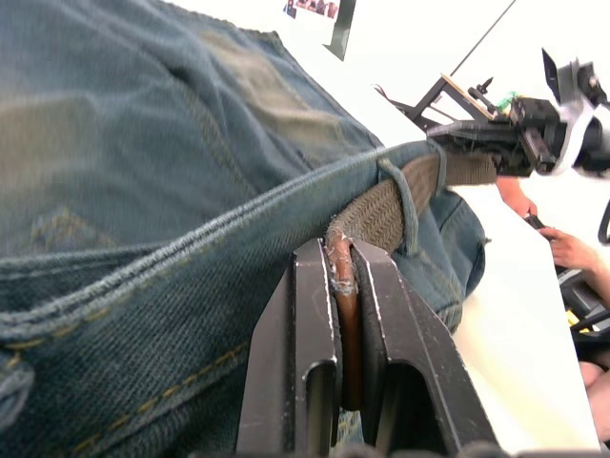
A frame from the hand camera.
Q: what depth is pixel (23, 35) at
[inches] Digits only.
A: 7.8
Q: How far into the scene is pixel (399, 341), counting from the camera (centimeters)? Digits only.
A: 6.2
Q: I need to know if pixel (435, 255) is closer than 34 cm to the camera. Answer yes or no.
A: yes
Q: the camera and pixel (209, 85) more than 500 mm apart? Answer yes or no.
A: no
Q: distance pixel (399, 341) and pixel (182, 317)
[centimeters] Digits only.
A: 4.8
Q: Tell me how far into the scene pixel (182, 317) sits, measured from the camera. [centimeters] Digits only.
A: 8.3
